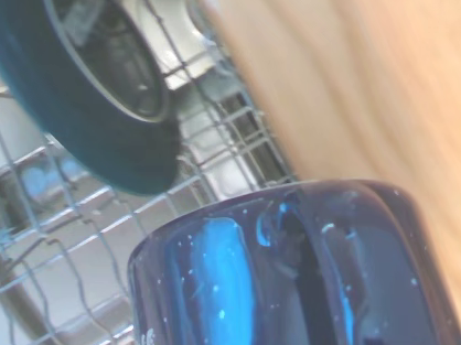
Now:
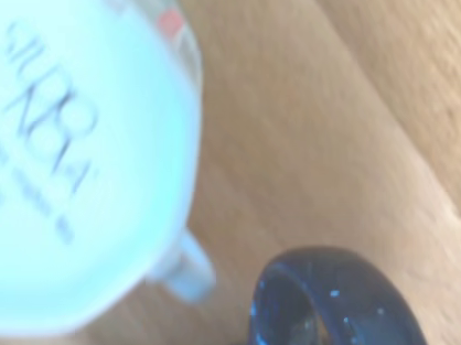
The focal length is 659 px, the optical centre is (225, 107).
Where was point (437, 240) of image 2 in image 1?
out of view
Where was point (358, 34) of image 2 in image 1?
out of view
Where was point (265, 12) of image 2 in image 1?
out of view
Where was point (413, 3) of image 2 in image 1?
out of view
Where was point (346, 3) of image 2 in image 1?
out of view
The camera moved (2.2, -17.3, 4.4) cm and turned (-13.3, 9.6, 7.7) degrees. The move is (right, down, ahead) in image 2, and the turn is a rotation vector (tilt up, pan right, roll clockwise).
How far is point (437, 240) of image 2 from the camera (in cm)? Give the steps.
Same point in image 1: out of view, so can't triangulate
Estimated depth: about 21.1 cm
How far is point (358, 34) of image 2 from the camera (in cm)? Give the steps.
Same point in image 1: out of view, so can't triangulate
Estimated depth: about 19.2 cm
